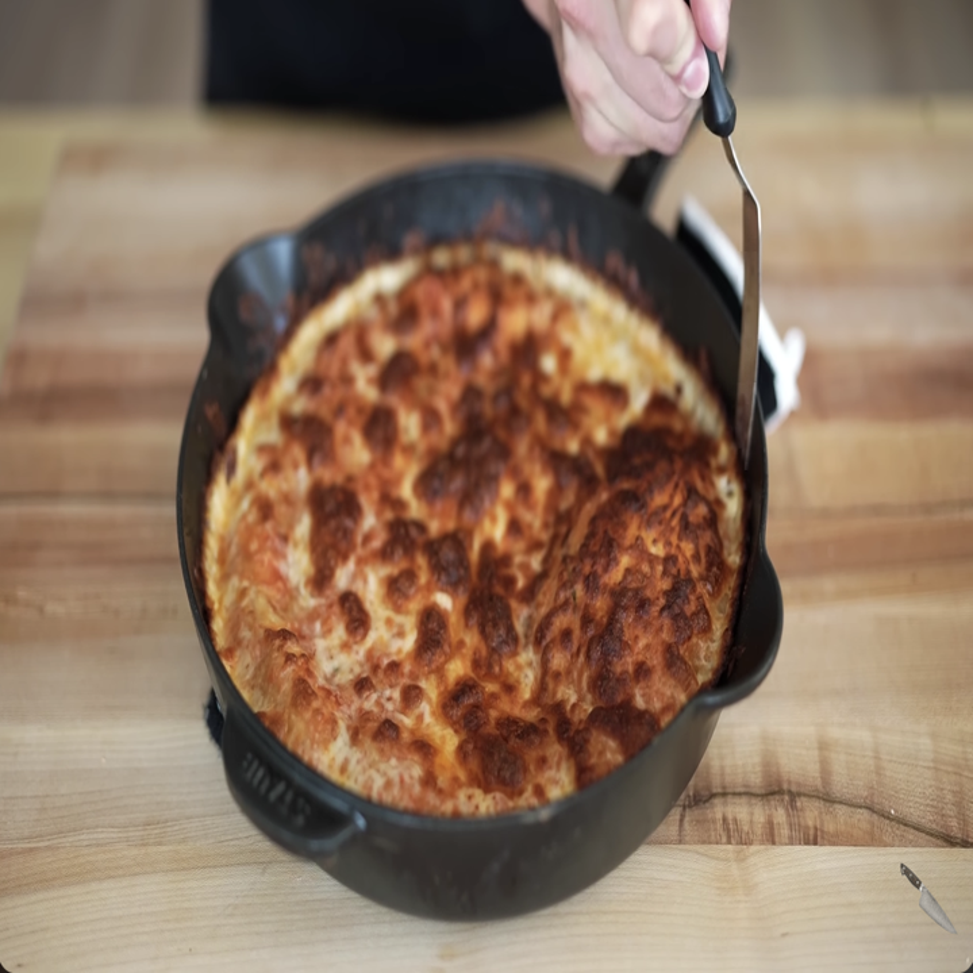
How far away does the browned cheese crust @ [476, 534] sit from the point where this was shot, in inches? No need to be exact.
31 inches.
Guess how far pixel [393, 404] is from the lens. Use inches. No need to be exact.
33 inches.
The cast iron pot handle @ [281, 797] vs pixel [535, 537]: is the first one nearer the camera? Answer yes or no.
Yes.
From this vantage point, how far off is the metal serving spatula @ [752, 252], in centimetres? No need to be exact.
71 centimetres.
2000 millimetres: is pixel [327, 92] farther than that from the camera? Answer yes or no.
No.
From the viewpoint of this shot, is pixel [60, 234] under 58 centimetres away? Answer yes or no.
No.
